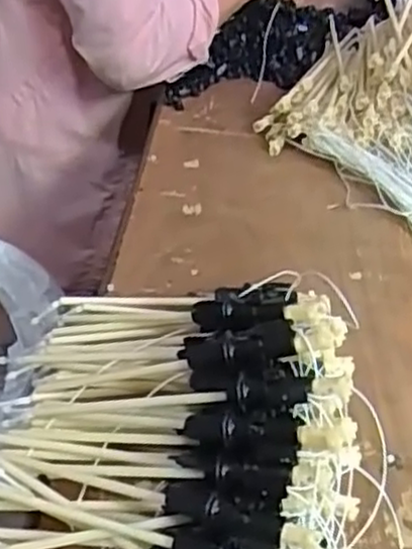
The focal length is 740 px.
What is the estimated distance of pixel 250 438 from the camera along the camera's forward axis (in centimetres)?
39.4

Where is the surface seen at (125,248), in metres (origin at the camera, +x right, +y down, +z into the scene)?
(-0.068, -0.022, 0.641)

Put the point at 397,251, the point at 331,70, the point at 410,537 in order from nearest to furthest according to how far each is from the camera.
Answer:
the point at 410,537, the point at 397,251, the point at 331,70

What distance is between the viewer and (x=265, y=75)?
87.4 centimetres

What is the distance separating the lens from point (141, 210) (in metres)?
0.681

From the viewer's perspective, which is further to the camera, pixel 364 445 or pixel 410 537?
pixel 364 445

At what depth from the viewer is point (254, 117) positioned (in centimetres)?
80.6

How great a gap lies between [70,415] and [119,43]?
405 millimetres

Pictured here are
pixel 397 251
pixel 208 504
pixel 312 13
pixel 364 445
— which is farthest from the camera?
pixel 312 13

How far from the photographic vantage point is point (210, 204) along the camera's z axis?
70.0cm

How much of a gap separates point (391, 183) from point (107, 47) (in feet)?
0.998

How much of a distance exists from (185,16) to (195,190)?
0.614 ft

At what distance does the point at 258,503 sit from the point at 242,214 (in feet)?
1.181

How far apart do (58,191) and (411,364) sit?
1.763ft

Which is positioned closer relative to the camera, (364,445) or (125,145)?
(364,445)

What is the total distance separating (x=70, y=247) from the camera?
3.243ft

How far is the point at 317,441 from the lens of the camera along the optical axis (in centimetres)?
38.0

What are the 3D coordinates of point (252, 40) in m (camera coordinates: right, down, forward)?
(0.059, -0.286, 0.924)

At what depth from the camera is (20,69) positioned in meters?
0.862

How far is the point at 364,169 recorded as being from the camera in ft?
2.366

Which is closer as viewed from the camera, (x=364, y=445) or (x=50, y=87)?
(x=364, y=445)

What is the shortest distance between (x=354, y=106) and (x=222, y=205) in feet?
0.605

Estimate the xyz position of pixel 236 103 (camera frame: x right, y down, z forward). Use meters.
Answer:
(0.035, -0.191, 0.839)
